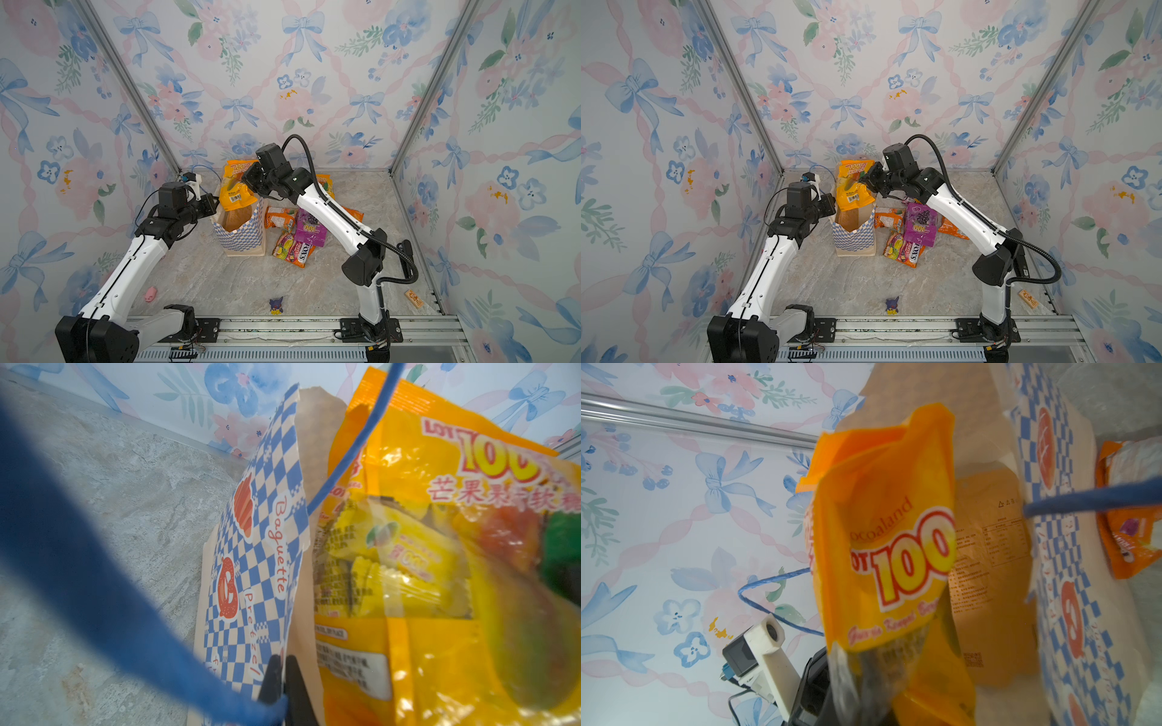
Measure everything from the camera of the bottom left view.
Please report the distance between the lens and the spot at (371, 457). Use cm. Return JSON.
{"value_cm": 9.7}
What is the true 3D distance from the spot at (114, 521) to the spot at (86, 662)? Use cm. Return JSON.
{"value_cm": 17.6}
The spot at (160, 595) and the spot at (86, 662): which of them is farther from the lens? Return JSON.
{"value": "spot at (160, 595)"}
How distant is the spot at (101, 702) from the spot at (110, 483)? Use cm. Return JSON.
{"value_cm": 28.3}
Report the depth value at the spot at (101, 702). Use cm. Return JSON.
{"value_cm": 22.7}
